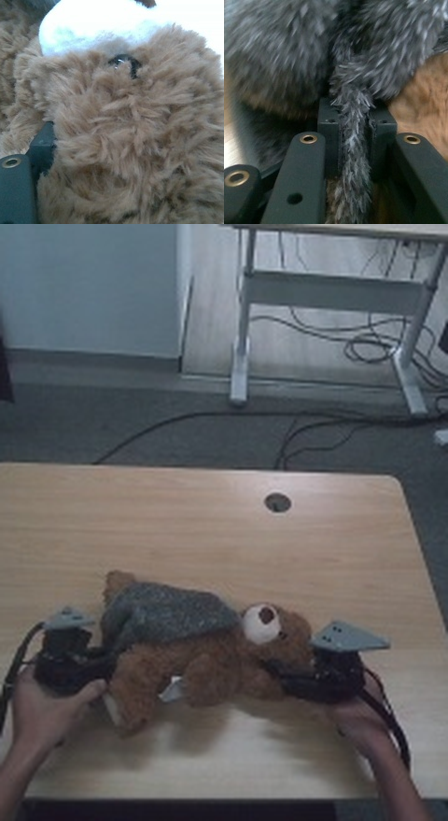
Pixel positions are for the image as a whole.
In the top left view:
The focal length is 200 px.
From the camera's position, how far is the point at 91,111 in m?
0.073

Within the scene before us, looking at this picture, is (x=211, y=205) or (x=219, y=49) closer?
(x=211, y=205)

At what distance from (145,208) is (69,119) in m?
0.039

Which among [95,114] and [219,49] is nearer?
[95,114]

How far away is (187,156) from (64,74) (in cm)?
5.4

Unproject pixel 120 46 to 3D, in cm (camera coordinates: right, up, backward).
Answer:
(0.4, 2.6, -8.0)

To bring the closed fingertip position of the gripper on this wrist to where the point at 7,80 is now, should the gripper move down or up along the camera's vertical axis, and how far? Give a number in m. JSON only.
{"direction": "up", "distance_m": 0.027}

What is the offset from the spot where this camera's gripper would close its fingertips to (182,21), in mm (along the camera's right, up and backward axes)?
(102, 150, -206)

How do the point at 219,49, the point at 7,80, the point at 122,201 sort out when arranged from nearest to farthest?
1. the point at 122,201
2. the point at 7,80
3. the point at 219,49

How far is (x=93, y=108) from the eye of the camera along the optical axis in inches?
2.87

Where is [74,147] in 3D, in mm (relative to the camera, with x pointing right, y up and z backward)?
(-13, -12, -70)

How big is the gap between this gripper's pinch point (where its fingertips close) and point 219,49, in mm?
210

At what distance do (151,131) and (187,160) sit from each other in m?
0.015

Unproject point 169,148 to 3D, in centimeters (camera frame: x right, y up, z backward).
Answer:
(1.9, -1.2, -6.7)

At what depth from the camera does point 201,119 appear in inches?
2.74

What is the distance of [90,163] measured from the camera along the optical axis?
0.068m

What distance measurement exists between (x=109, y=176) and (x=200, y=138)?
0.033 metres

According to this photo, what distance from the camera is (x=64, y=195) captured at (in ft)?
0.225

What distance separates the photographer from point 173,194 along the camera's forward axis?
0.213ft

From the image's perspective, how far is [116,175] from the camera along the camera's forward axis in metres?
0.067

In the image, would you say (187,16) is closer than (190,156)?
No

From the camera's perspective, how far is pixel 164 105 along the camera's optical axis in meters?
0.070

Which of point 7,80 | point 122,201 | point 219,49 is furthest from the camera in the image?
point 219,49

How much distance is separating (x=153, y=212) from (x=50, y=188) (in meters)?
0.035

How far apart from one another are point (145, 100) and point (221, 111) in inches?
1.09

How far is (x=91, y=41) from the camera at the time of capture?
8.1cm

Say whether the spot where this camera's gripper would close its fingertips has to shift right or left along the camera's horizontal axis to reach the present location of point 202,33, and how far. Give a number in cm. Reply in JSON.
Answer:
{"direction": "right", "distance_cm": 11.9}
